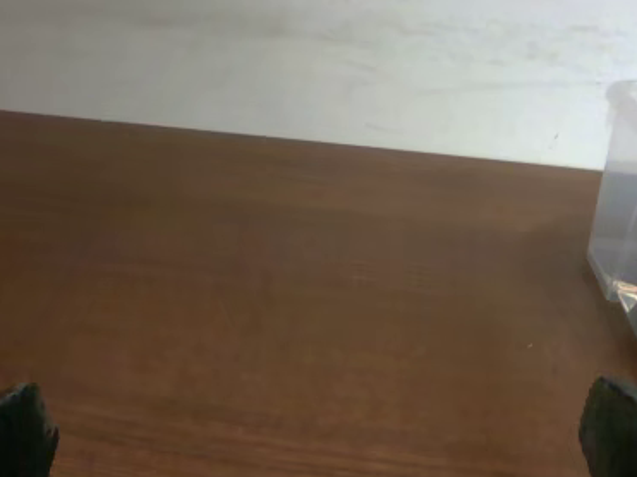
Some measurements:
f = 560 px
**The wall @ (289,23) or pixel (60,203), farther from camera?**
wall @ (289,23)

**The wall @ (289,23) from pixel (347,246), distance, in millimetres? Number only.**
265

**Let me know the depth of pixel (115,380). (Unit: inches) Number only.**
12.8

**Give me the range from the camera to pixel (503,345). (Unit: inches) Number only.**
14.2

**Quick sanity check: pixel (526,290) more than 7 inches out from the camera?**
Yes

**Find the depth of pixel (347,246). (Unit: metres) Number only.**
0.453

